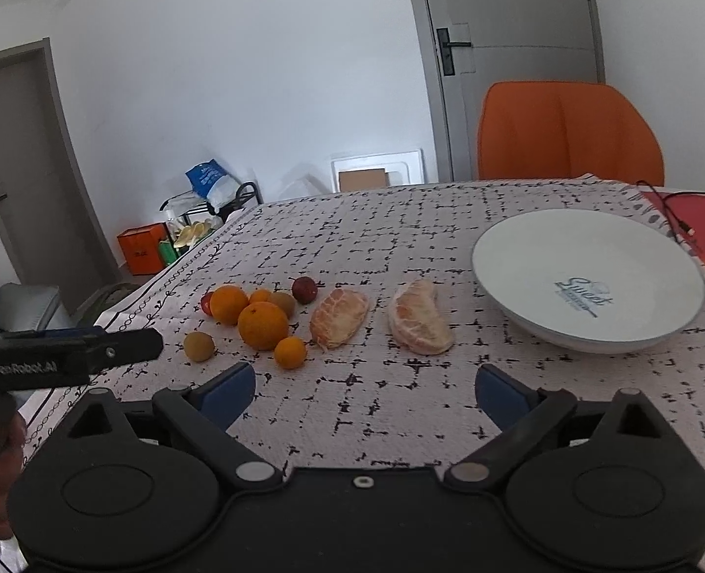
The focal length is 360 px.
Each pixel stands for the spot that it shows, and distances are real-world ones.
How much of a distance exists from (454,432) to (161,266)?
2.57m

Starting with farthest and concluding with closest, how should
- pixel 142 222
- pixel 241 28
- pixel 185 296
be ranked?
1. pixel 142 222
2. pixel 241 28
3. pixel 185 296

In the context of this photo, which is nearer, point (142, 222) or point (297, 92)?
point (297, 92)

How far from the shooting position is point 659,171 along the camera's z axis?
0.58m

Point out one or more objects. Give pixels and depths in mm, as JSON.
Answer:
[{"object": "white plate", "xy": [589, 259], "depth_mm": 296}, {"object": "orange chair", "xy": [569, 132], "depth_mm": 691}]

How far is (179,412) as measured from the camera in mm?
76

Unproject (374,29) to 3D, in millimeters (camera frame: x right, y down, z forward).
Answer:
(93, -1208, 1413)

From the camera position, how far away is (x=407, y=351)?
0.876 feet

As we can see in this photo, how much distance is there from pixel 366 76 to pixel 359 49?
0.14 m

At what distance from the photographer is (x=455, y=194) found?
52.0cm

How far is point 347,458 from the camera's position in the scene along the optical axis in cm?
19.7

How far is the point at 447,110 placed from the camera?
5.091 feet

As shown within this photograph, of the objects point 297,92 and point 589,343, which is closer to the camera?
point 589,343

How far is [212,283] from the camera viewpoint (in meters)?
0.41

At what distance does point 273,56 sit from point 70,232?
193.7 cm

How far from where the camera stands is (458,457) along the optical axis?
0.18 metres

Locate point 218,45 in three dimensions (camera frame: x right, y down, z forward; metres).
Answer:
(-0.745, -1.311, 1.586)

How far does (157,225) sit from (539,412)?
2.56 metres
